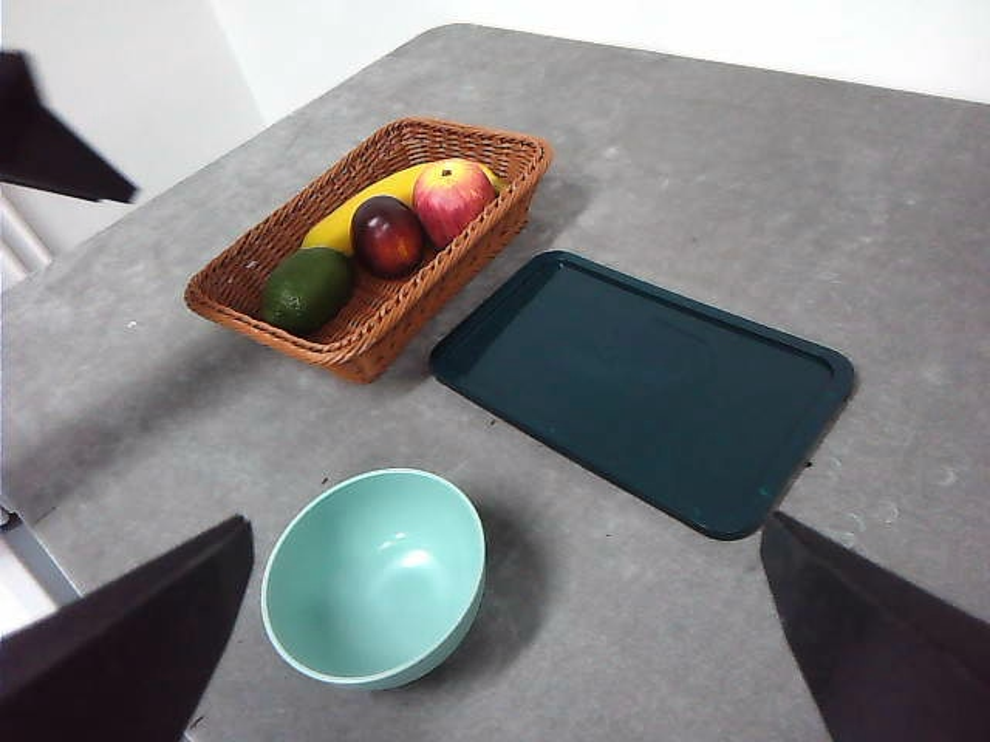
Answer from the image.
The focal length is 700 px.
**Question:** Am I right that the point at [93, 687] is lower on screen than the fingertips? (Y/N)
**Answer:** Y.

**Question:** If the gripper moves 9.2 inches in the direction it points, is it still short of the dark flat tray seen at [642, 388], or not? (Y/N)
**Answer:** Y.

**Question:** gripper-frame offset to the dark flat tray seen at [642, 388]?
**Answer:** Right by 3.6 inches, then down by 4.5 inches, then forward by 13.3 inches.

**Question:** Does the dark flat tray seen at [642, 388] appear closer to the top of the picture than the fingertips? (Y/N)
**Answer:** Y.

